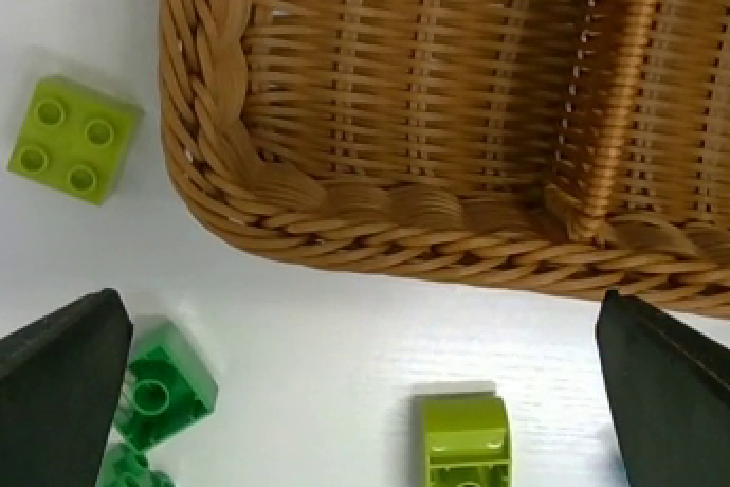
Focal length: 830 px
<question>Moving the lime green brick seen at (77, 132) which way, right or left, would make it more off-centre in the picture?
Options: left | right</question>
<answer>left</answer>
<question>Which way should the gripper drift, left or right, to steer clear of the lime green brick seen at (77, 132)?
Options: left | right</question>
<answer>right</answer>
